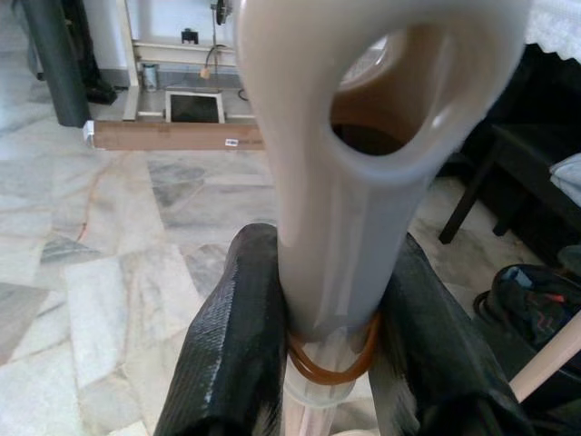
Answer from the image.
Input: 200 cm: is point [52, 309] farther than that from the camera?
Output: No
Input: Give me the depth of point [197, 242]. In cm, please.
Output: 113.1
Input: Guess how far point [113, 270] is from the lens. In cm, please.
Output: 100.9
Input: I need to know which of point [180, 265] and point [515, 267] is farther from the camera.
Output: point [180, 265]
Input: Judging from the image, how far is point [180, 265] from point [149, 363]? In cm, please.
Output: 29.1
